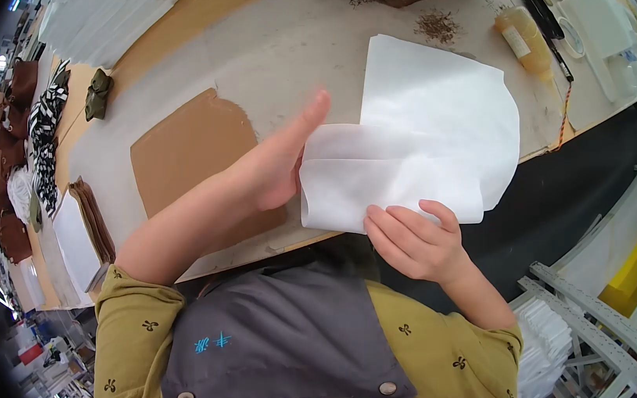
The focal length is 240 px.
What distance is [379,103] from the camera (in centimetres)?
26.1

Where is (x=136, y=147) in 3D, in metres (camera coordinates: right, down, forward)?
(-0.315, -0.086, 0.322)

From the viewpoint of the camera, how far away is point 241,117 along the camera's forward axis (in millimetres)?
293

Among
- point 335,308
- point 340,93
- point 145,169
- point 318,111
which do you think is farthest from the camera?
point 145,169

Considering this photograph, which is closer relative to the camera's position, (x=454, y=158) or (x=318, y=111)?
(x=318, y=111)

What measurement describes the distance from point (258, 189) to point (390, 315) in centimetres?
19.3

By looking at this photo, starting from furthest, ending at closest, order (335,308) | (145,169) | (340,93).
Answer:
(145,169)
(340,93)
(335,308)

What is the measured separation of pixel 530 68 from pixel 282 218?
0.435m

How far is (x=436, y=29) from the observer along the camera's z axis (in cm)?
24.4

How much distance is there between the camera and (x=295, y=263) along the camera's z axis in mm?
349

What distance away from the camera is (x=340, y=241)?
0.482 metres

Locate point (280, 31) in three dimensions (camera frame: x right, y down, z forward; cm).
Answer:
(-5.6, -23.1, 27.2)

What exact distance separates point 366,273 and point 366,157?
0.214m

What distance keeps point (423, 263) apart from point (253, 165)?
191mm

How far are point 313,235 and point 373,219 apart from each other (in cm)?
8.4

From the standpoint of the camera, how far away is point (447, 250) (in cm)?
22.2

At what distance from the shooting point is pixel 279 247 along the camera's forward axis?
30.7 centimetres

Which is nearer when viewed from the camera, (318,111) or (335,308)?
(318,111)

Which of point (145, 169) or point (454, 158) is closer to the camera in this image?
point (454, 158)

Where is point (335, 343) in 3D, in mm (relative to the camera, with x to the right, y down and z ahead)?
(15, 138, 200)

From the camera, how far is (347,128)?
250mm

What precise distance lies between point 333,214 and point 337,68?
0.589 feet

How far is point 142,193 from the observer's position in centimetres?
32.8
